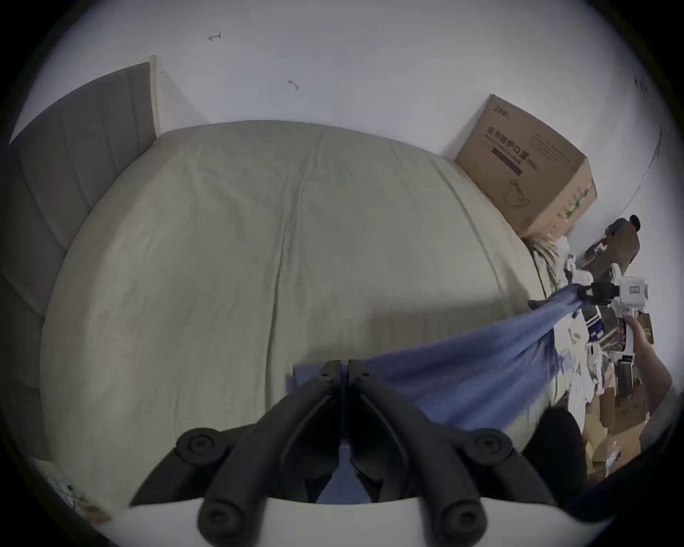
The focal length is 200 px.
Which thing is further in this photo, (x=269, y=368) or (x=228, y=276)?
(x=228, y=276)

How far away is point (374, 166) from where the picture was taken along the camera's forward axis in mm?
533

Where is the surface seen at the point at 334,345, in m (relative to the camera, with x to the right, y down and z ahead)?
(-0.009, 0.085, 0.234)

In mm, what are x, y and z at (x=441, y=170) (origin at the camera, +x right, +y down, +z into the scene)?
(417, -441, 719)

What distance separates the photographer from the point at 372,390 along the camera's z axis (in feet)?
0.245

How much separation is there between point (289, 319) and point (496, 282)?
0.460m

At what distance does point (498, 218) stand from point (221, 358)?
94.6 cm

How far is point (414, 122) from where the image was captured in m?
0.734

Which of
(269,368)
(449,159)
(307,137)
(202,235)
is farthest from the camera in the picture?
(449,159)

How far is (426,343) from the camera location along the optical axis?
10.45 inches

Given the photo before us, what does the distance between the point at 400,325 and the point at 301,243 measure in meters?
0.191

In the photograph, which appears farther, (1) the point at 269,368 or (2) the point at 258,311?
(2) the point at 258,311

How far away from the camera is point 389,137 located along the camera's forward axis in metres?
0.794

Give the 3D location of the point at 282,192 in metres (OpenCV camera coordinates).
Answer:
(-0.119, -0.163, 0.369)

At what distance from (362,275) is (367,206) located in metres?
0.178

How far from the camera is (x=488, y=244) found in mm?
477

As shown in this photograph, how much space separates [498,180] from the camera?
2.284ft

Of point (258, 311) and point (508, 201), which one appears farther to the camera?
point (508, 201)

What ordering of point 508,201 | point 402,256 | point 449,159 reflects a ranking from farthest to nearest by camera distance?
point 449,159
point 508,201
point 402,256

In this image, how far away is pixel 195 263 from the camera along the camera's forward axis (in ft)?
0.792

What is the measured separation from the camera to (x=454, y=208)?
1.732 ft

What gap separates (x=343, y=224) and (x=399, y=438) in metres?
0.338

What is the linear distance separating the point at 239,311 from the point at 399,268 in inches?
9.85
